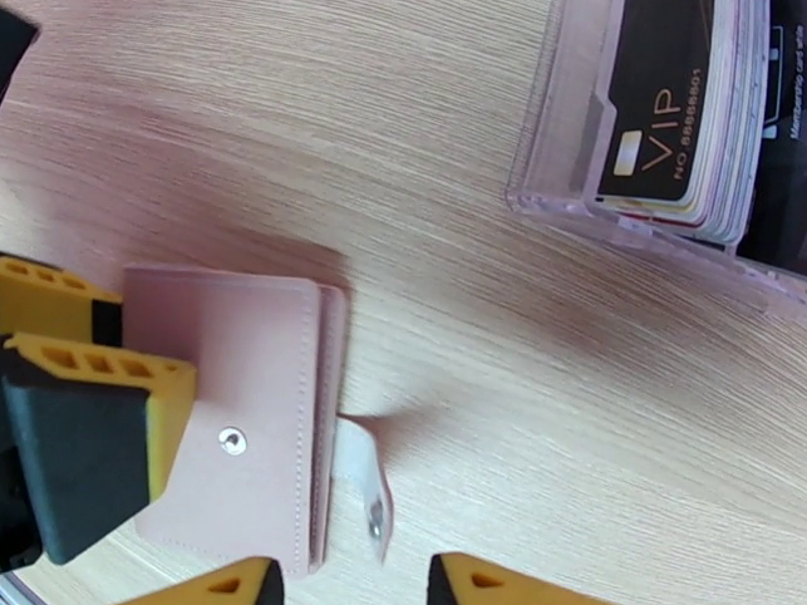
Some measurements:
Hey, is the credit cards at (664, 72) within 60 mm of your fingertips right now? Answer in JSON. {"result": false}
